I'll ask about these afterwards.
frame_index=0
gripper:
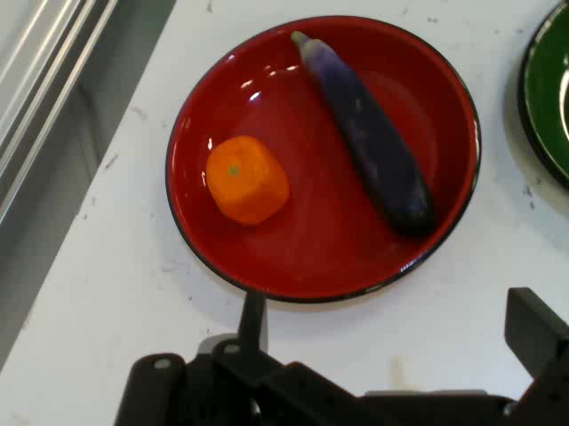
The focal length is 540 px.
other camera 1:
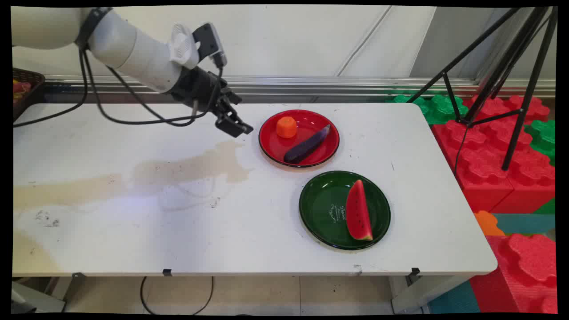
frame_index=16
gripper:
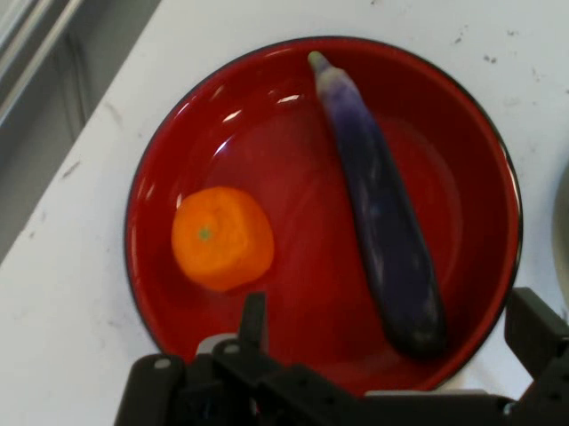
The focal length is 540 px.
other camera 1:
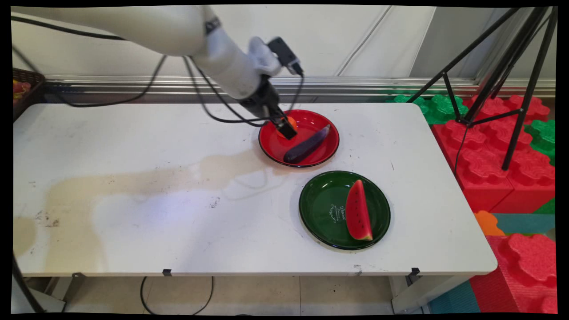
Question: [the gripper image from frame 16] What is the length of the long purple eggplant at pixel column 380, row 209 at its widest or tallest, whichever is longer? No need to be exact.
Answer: Roughly 18 cm

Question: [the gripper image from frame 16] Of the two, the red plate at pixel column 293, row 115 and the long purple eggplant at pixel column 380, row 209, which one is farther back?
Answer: The red plate

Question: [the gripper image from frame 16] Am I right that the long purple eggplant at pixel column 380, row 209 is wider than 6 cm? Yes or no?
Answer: No

